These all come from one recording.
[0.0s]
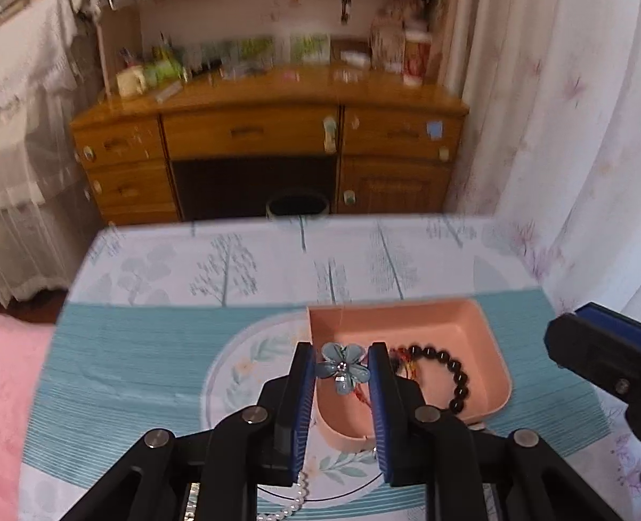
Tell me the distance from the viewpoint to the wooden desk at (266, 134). The depth is 32 inches.
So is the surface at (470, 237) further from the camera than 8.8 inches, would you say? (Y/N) Y.
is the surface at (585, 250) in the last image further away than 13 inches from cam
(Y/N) Y.
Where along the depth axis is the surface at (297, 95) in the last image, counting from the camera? 30 inches, roughly.
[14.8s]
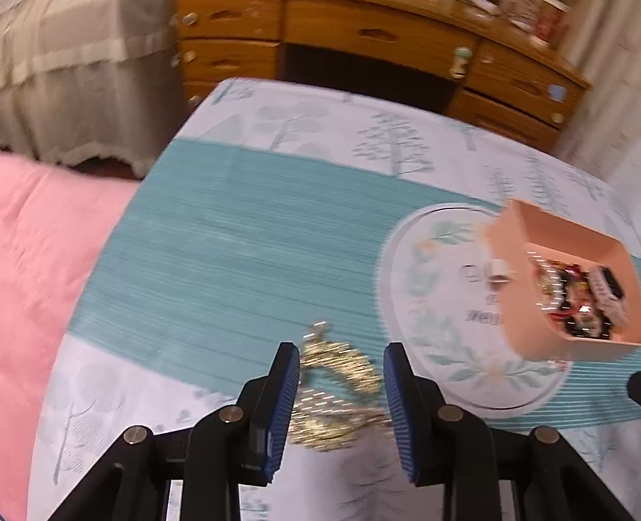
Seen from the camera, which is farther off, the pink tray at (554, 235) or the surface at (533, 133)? The more distant is the surface at (533, 133).
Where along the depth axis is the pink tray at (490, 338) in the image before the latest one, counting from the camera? 11 inches.
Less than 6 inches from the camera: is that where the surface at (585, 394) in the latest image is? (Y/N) N.
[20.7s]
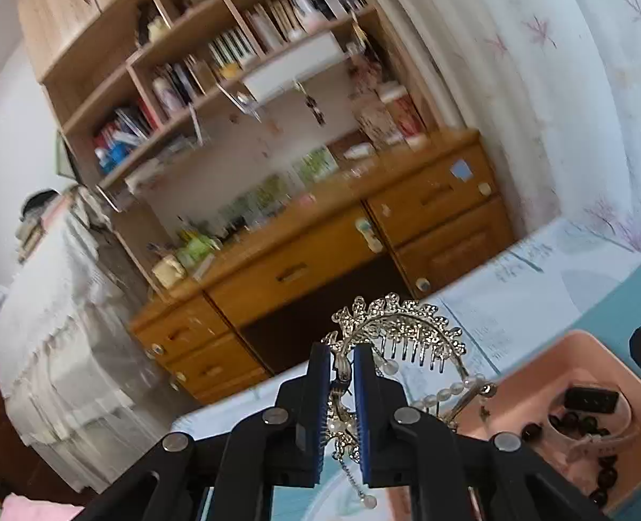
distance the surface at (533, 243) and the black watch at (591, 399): They're about 10 inches apart.
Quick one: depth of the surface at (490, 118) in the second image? Looks like 30 inches.
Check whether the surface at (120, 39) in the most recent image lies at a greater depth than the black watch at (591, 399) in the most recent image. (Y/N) Y.
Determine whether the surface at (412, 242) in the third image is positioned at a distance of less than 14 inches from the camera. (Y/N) N.
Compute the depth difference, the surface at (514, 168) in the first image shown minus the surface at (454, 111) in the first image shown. That's about -8 inches.
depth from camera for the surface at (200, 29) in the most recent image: Depth: 34 inches.
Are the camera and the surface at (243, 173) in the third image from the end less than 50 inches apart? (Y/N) Y.
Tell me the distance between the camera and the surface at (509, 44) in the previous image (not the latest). The surface at (509, 44) in the previous image (not the latest) sits about 23 inches away.
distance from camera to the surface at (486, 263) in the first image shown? Around 17 inches.
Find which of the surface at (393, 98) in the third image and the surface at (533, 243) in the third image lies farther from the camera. The surface at (393, 98) in the third image is the farther one.
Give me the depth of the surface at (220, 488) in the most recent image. 2 inches, roughly.
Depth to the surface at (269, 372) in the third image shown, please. Estimated at 38 inches.
